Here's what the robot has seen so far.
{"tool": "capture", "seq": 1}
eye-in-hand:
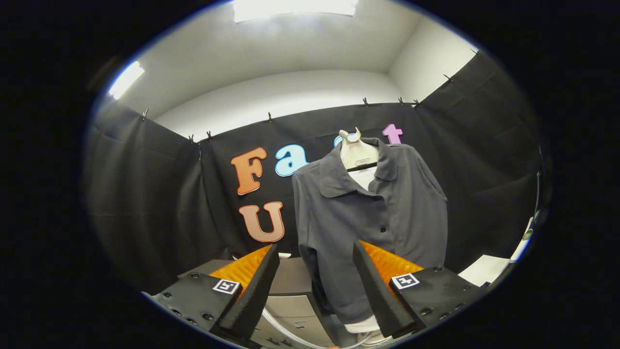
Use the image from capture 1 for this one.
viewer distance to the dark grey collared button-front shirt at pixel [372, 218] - 362 millimeters
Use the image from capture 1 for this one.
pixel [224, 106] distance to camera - 1560 millimeters
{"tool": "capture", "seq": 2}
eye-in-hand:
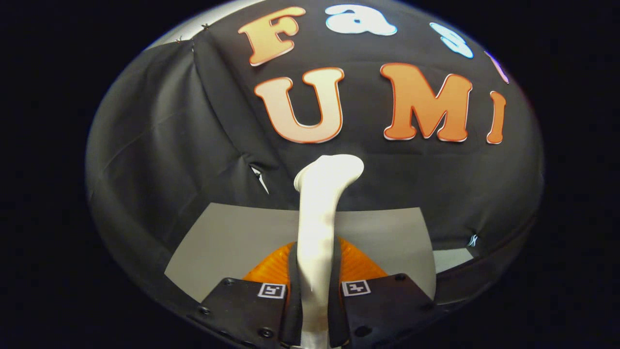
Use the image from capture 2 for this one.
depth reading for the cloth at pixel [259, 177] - 757 millimeters
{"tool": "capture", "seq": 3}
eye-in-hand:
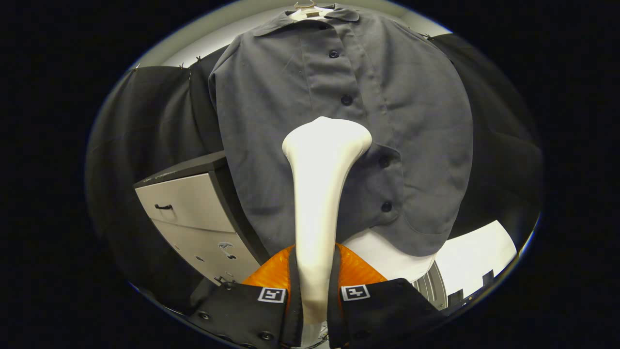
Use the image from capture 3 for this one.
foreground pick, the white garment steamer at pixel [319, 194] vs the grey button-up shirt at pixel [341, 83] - the white garment steamer
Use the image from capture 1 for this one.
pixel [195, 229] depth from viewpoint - 744 millimeters
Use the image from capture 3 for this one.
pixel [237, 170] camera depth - 217 millimeters
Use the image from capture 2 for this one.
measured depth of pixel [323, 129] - 526 millimeters
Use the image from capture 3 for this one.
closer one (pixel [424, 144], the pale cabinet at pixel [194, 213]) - pixel [424, 144]
